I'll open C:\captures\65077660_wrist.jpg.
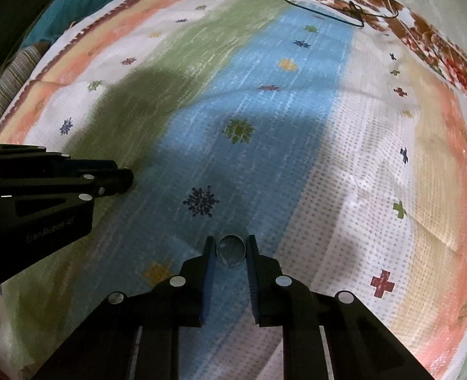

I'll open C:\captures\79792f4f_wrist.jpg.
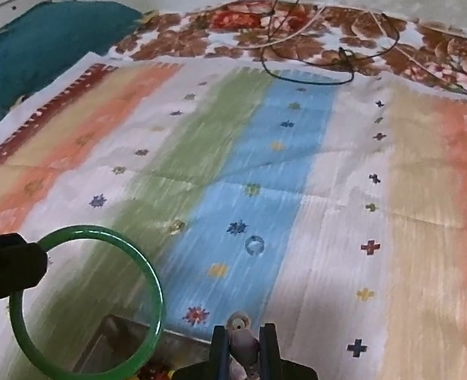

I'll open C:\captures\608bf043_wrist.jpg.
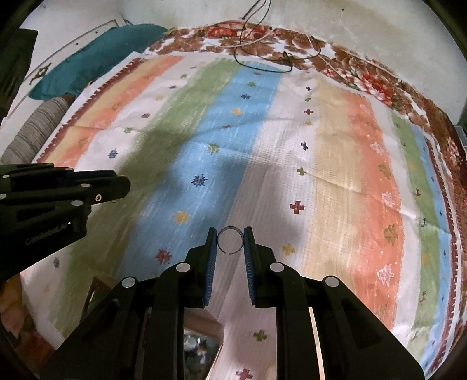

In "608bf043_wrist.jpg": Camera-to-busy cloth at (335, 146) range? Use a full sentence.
Relative to the camera, the busy cloth at (335, 146) sits at a depth of 289 mm.

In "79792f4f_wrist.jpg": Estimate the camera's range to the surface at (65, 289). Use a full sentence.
Seen from the camera, the surface at (65, 289) lies at a depth of 336 mm.

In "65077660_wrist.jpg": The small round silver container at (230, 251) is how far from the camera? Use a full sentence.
The picture puts the small round silver container at (230, 251) at a depth of 121 mm.

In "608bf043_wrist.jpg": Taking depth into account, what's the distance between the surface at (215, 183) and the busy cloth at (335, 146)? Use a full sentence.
The distance from the surface at (215, 183) to the busy cloth at (335, 146) is 232 mm.

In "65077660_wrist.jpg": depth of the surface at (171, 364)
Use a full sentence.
In camera coordinates, the surface at (171, 364) has a depth of 38 mm.

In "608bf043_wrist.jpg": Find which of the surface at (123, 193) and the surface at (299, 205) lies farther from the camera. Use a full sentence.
Measured from the camera, the farther of the surface at (123, 193) and the surface at (299, 205) is the surface at (299, 205).

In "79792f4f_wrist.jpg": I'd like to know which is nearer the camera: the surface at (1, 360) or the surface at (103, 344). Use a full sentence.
Out of the surface at (1, 360) and the surface at (103, 344), closest to the camera is the surface at (103, 344).

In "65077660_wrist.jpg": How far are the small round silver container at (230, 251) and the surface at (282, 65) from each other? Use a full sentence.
The actual distance between the small round silver container at (230, 251) and the surface at (282, 65) is close to 186 mm.

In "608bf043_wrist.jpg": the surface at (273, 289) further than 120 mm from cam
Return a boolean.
false

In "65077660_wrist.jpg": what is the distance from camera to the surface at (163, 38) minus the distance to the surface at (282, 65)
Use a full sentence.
Measured from the camera, the surface at (163, 38) sits behind the surface at (282, 65) by 29 mm.

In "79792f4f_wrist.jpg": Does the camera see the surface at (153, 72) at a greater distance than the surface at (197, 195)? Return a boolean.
true

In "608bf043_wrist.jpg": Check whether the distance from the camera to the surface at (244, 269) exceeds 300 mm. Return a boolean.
false

